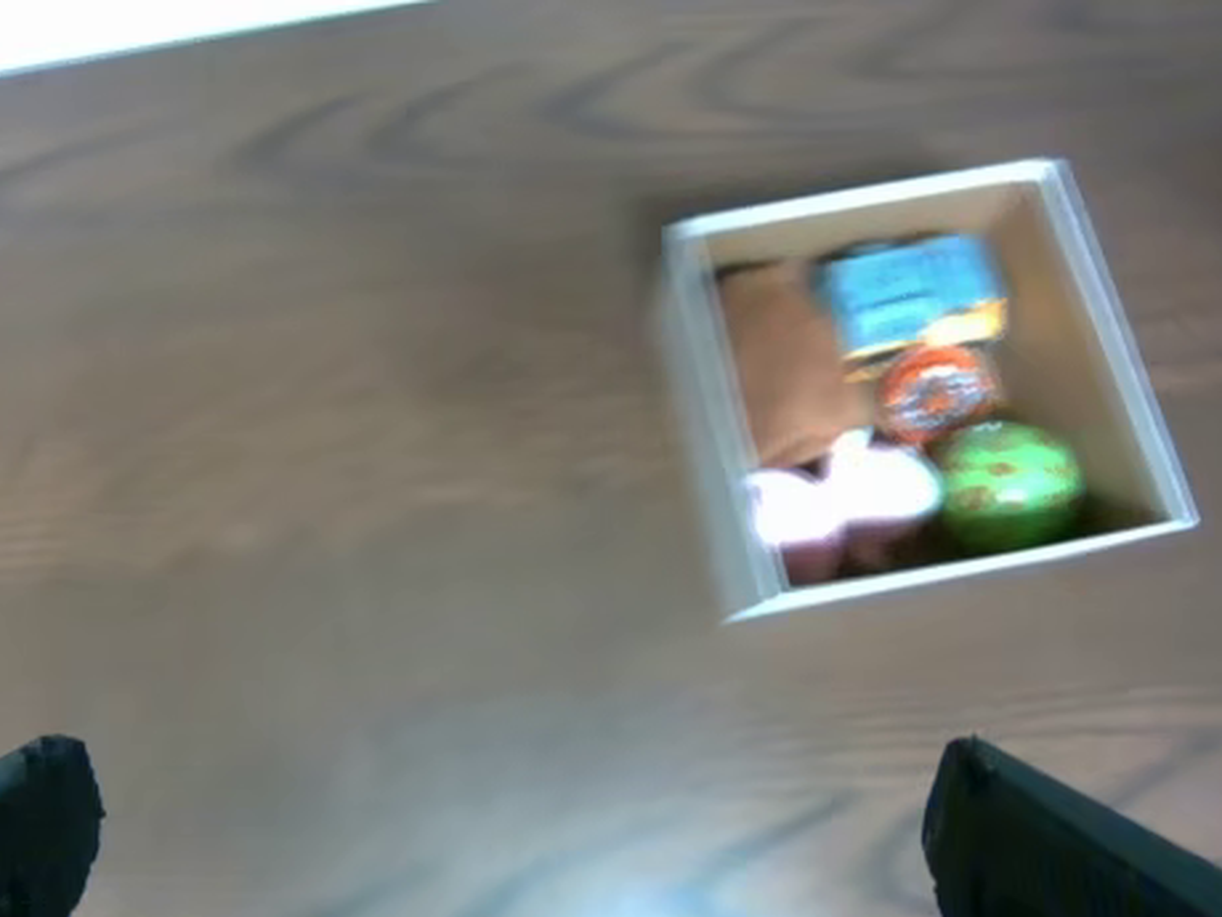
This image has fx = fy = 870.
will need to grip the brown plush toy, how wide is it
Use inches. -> 2.1
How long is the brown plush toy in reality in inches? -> 4.0
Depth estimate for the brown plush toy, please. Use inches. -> 16.6
